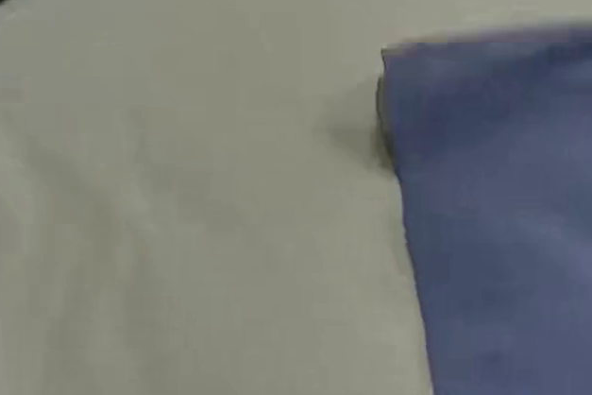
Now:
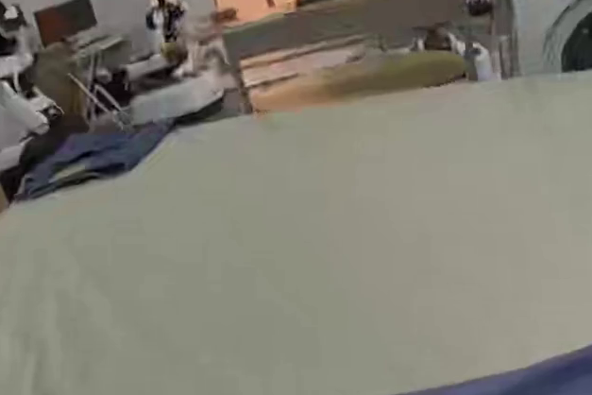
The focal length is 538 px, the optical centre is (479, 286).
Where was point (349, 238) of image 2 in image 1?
[355, 12]
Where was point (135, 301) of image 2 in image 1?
[52, 138]
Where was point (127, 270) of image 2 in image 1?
[49, 94]
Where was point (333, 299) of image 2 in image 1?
[334, 106]
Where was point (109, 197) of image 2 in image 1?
[44, 3]
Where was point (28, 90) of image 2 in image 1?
out of view
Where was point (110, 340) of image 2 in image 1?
[18, 204]
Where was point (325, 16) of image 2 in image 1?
out of view
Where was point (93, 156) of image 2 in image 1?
out of view
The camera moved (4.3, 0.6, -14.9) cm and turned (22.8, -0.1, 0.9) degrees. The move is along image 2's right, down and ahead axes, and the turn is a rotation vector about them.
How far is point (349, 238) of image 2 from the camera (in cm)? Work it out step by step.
Match in image 1: (355, 12)
Lens distortion: too large to triangulate
Depth ≈ 48.4 cm
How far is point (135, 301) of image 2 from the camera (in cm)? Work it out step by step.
Match in image 1: (52, 138)
Lens distortion: too large to triangulate
Depth ≈ 43.0 cm
